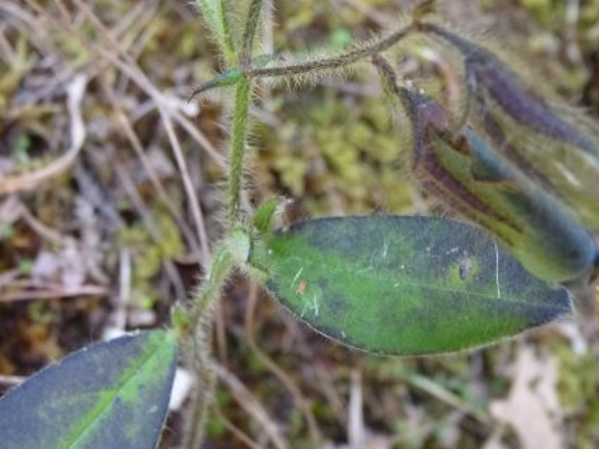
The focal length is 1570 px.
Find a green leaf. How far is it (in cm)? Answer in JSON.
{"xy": [404, 282], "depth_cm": 15.1}
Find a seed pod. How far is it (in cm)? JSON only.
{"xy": [549, 141], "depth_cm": 16.7}
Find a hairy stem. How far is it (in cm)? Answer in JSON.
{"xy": [201, 362], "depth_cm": 16.2}
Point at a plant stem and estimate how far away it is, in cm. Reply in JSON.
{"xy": [233, 192], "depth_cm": 15.4}
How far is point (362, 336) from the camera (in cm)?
14.8
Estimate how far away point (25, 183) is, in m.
0.198
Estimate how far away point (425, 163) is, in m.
0.158
